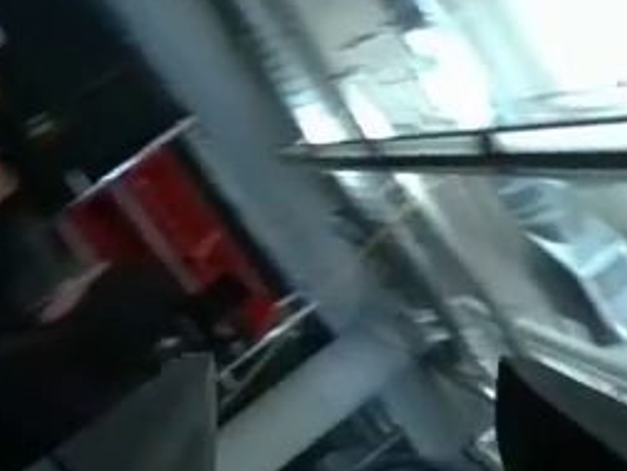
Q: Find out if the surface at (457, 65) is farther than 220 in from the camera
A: No
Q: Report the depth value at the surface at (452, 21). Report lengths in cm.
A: Approx. 388.7 cm
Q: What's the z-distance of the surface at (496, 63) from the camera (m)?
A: Approx. 3.888 m
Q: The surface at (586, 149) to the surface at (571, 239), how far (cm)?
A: Approx. 171.8 cm
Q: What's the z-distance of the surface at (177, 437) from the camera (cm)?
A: Approx. 8.1 cm
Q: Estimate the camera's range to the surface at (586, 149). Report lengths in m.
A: Approx. 2.325 m
